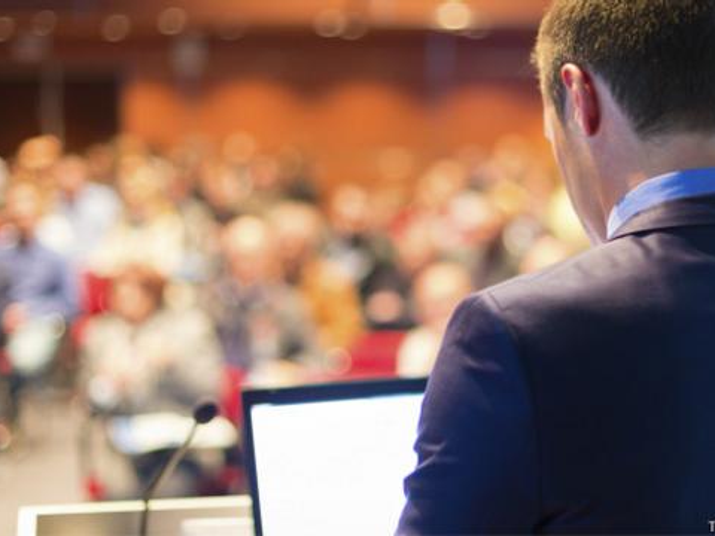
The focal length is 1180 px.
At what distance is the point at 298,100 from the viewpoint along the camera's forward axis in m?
13.9

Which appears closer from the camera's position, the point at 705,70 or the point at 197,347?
the point at 705,70

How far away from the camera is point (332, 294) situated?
6.27 m

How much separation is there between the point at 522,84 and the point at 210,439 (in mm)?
10274

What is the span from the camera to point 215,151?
1379cm

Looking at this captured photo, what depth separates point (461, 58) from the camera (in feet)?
45.0

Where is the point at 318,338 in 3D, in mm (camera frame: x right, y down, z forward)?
(-195, 349, 5837)

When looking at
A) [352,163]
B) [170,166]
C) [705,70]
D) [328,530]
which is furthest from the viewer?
[352,163]

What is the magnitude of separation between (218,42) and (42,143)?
392 cm

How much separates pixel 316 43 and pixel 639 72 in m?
12.9

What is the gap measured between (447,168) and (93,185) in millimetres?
4953

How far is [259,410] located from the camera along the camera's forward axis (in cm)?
150

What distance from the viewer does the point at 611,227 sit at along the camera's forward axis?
101 centimetres

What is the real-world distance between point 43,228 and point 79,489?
7.93 feet

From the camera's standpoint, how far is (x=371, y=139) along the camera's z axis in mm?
14118

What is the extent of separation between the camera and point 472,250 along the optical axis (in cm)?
707

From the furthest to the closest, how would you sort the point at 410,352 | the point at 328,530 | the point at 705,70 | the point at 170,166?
1. the point at 170,166
2. the point at 410,352
3. the point at 328,530
4. the point at 705,70

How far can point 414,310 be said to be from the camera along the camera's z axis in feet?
21.9

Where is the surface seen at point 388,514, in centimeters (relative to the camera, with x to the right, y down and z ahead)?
(4, 32, 152)

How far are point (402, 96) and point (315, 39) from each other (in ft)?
4.05

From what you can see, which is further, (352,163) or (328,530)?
(352,163)

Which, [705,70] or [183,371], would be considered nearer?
[705,70]

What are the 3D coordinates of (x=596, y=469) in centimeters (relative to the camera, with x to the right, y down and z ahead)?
(18, 15, 89)
